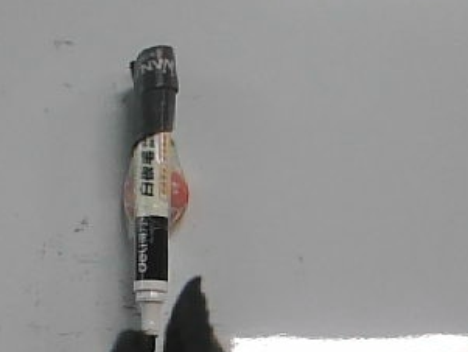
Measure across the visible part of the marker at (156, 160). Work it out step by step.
Real span ≈ 12.9 cm
Endpoints: (156, 47), (156, 340)
Apparent span = 340 - 47 = 293 px
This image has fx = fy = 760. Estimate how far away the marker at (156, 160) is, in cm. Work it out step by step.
Depth = focal length * real span / apparent span = 760 * 12.9 / 293 = 33.5 cm
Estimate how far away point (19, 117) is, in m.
0.362
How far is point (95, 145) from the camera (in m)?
0.358
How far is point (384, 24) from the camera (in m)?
0.370
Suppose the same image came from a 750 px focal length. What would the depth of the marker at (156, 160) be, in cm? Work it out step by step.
Depth = focal length * real span / apparent span = 750 * 12.9 / 293 = 33.0 cm
